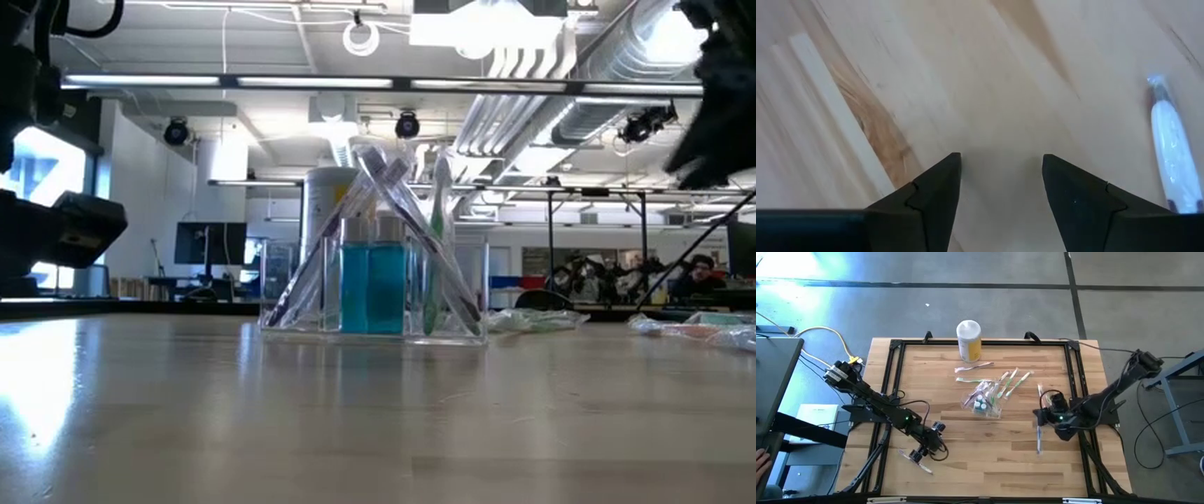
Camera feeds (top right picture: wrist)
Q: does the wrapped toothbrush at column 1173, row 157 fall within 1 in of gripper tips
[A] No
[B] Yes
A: A
